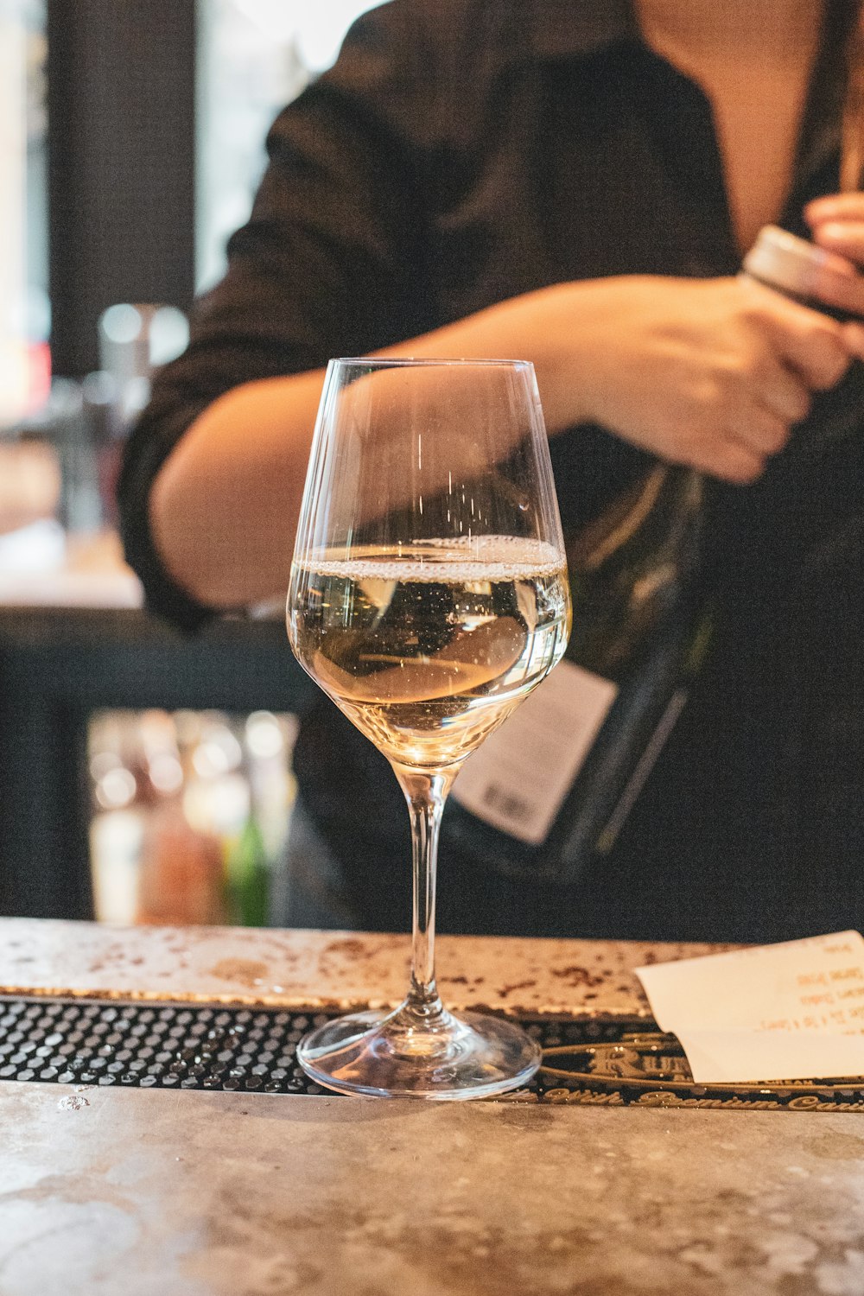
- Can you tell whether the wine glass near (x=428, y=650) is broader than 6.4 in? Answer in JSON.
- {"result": false}
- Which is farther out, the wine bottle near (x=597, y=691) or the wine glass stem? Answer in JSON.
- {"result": "wine bottle"}
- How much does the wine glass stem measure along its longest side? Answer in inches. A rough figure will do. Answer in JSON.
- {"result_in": 3}
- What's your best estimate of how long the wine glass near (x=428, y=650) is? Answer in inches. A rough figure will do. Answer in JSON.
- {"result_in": 9}
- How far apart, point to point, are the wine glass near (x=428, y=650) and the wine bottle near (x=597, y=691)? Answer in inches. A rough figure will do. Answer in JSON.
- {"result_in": 11}
